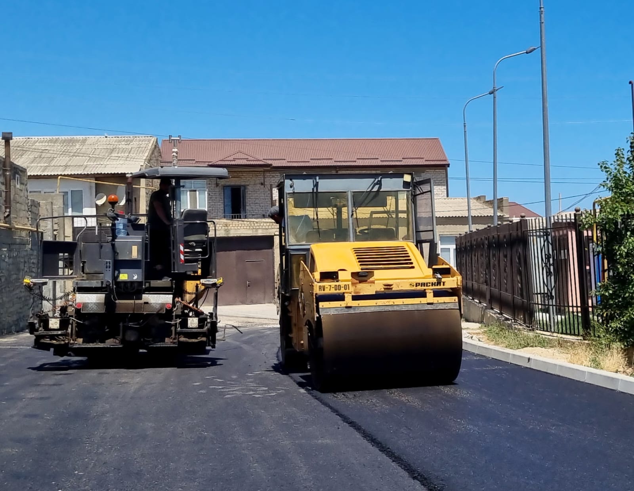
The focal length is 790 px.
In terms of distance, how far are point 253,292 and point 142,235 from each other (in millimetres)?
22608

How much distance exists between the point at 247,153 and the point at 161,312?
28.4 metres

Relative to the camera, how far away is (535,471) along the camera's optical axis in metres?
5.47

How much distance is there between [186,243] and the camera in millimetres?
11773

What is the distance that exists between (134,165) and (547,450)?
29305 mm

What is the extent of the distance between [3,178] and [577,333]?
13.6 metres

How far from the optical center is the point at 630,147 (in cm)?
1052

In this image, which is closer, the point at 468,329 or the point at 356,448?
the point at 356,448

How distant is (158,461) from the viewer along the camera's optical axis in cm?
589

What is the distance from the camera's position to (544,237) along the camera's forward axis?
13.7 m

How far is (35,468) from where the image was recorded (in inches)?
226

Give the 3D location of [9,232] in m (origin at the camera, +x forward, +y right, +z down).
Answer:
(19.30, -7.53, -0.31)

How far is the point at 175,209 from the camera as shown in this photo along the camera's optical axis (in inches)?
467

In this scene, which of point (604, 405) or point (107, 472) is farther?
point (604, 405)

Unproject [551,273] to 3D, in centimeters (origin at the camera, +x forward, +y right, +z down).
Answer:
(1341, 400, 48)

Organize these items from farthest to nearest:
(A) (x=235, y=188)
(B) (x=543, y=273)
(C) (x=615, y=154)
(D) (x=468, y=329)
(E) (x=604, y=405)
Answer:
1. (A) (x=235, y=188)
2. (D) (x=468, y=329)
3. (B) (x=543, y=273)
4. (C) (x=615, y=154)
5. (E) (x=604, y=405)

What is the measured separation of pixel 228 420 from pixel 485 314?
10.9m

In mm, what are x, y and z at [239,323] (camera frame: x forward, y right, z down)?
(25156, -2461, 2480)

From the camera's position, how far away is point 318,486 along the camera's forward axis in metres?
5.18

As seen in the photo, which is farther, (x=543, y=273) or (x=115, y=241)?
(x=543, y=273)

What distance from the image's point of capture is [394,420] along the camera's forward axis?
720 cm

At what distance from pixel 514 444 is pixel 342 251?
3707mm

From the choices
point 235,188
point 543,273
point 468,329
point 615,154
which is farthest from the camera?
point 235,188
